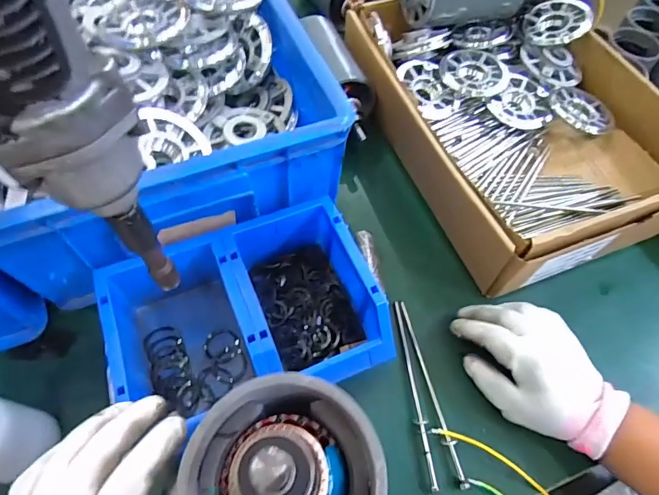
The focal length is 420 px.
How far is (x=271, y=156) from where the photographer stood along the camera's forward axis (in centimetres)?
33.7

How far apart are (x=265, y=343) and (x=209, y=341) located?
93 mm

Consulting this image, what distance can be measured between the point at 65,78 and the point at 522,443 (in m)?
0.40

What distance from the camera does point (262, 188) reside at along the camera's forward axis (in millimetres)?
368

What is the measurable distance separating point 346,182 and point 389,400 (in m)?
0.25

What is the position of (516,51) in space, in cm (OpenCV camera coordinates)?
(23.1, -24.1, 52.3)

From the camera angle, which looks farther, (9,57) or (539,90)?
(539,90)

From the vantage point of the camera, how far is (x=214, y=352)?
1.270ft

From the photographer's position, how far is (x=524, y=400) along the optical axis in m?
0.34

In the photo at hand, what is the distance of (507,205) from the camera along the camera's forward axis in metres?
0.44

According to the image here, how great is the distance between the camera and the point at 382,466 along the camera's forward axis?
16.8 cm

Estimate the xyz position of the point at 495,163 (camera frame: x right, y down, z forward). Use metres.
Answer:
(0.186, -0.094, 0.474)

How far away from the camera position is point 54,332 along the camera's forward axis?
39.2cm

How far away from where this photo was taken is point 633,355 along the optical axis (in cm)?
43.3

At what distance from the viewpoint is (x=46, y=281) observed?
359mm

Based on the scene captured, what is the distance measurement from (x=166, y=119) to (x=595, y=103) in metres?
0.47

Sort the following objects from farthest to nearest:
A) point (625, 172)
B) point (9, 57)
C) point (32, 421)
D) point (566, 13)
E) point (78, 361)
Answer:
point (566, 13) → point (625, 172) → point (78, 361) → point (32, 421) → point (9, 57)

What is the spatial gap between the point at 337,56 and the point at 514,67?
8.59 inches

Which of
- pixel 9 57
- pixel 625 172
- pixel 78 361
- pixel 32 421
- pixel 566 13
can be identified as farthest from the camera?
pixel 566 13

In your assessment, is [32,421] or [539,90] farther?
[539,90]

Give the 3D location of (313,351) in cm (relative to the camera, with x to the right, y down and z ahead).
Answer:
(-1.4, 9.3, 38.1)

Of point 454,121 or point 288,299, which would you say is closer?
point 288,299

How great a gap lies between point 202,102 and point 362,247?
0.20m
